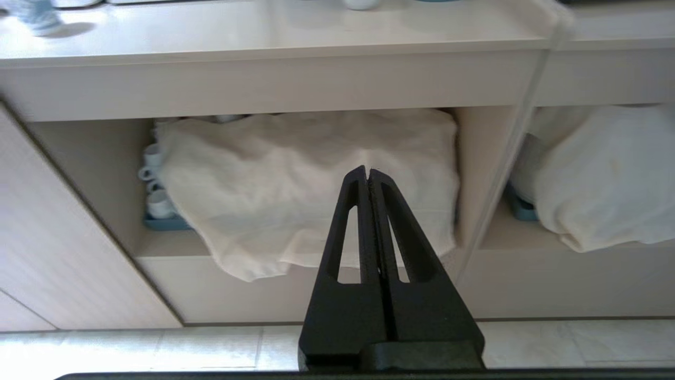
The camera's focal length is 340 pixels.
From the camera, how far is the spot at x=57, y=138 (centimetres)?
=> 61.2 cm
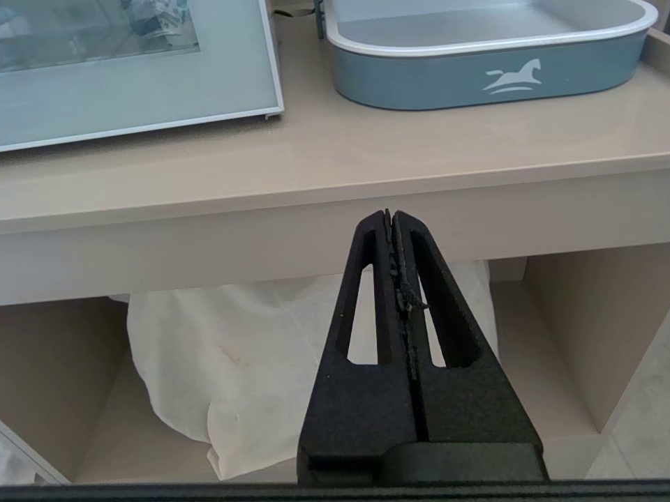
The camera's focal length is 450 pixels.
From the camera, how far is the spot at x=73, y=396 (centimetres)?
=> 72.2 cm
